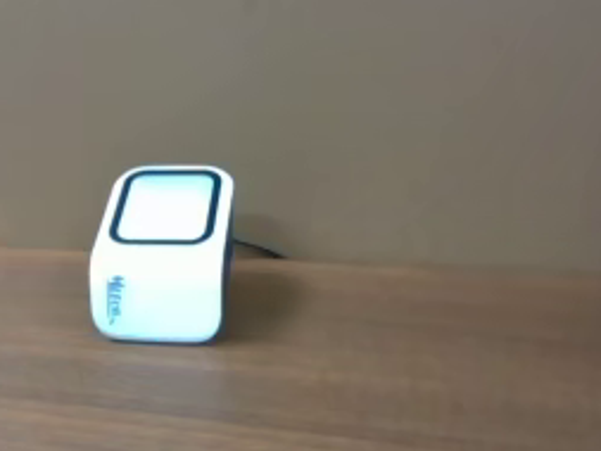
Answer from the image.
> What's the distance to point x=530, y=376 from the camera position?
About 48.7 cm from the camera.
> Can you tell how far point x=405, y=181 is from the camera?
Point x=405, y=181 sits about 61.8 cm away.
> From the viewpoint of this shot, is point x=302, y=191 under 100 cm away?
Yes.
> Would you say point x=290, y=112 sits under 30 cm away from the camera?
No.
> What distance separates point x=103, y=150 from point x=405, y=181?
I'd say 24.2 cm.
